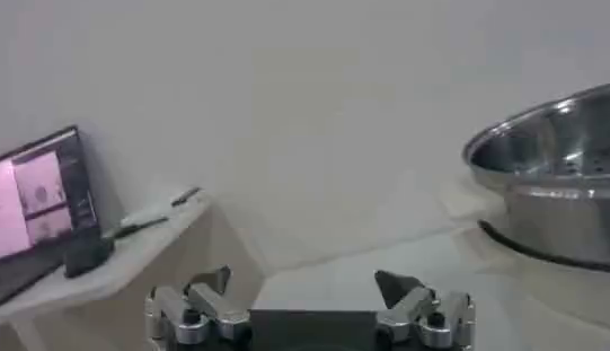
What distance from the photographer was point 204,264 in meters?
0.813

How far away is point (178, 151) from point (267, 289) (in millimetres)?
335

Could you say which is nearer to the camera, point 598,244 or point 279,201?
point 598,244

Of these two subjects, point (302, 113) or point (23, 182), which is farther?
point (23, 182)

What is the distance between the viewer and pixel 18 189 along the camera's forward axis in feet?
2.703

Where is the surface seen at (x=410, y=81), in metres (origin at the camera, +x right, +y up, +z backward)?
(0.182, 0.161, -0.653)

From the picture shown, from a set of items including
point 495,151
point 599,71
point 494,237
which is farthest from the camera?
point 599,71

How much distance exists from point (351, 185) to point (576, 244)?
1.500 feet

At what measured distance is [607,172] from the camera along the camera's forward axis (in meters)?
0.408

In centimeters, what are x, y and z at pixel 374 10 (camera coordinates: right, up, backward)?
(11.6, 27.5, -63.5)

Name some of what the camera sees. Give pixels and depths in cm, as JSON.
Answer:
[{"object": "open laptop", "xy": [28, 196], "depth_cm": 81.6}]

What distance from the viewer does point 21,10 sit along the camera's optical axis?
75.7cm

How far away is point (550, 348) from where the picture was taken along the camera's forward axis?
0.354 metres

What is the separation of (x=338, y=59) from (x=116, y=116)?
47.6cm

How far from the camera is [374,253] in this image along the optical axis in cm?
72.4

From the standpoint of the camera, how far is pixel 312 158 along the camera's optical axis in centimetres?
71.8

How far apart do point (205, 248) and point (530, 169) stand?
24.58 inches

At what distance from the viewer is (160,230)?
2.080 ft
